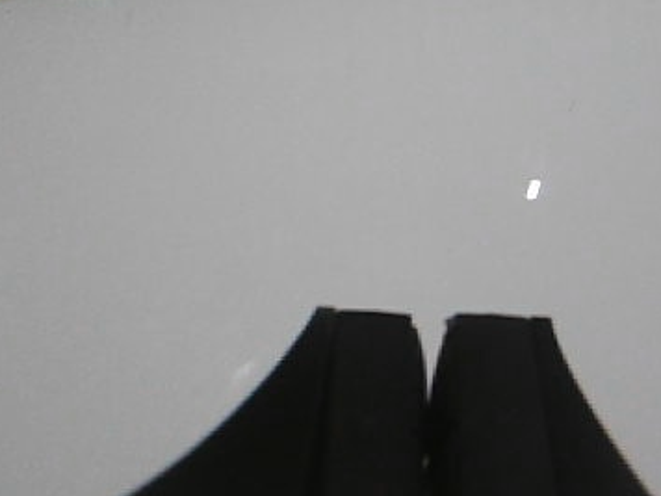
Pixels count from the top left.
Question: please estimate depth for the spot at <342, 443>
[1] 1.9 cm
[2] 9.2 cm
[3] 4.2 cm
[4] 20.3 cm
Answer: 2

Question: Between the spot at <361, 376> and the spot at <377, 218>, what's closest to the camera?
[1] the spot at <361, 376>
[2] the spot at <377, 218>
Answer: 1

Question: Compute the norm of the vector from the spot at <264, 248> to the spot at <179, 190>.
[1] 4.6 cm
[2] 8.5 cm
Answer: 2

Question: Is it the case that the spot at <366, 203> lies farther from the camera than the spot at <125, 125>?
[1] Yes
[2] No
Answer: 2

Question: Determine the distance from the spot at <342, 443> to the spot at <366, 203>.
[1] 44.7 cm
[2] 14.4 cm
[3] 25.4 cm
Answer: 1

Question: Please tell me the depth of the spot at <179, 190> as seen from the camera.
[1] 56.9 cm
[2] 31.5 cm
Answer: 1

Question: Please estimate how far the spot at <361, 376> lies from the spot at <377, 218>.
[1] 206.2 cm
[2] 42.2 cm
[3] 121.5 cm
[4] 71.6 cm
Answer: 2

Question: So how far away from us is the spot at <264, 248> in this picture?
[1] 51.6 cm
[2] 80.6 cm
Answer: 1

